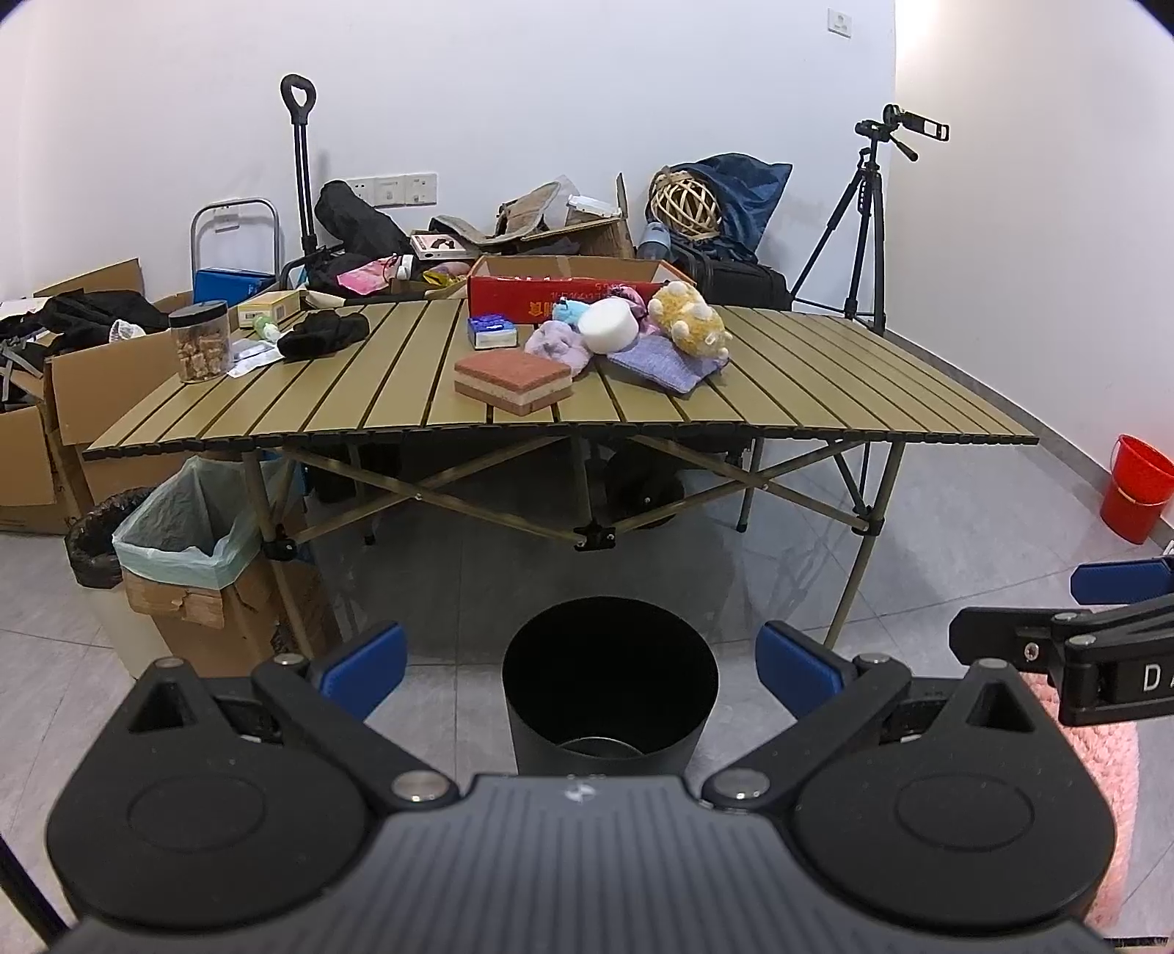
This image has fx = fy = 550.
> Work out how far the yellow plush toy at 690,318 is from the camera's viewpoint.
About 54.8 cm
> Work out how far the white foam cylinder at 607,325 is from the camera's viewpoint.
About 56.4 cm
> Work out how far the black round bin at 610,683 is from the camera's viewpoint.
About 67.6 cm
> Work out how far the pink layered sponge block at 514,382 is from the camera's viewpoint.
About 49.0 cm
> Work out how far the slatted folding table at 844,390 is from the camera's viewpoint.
About 62.4 cm
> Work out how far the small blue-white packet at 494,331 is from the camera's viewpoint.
About 66.0 cm
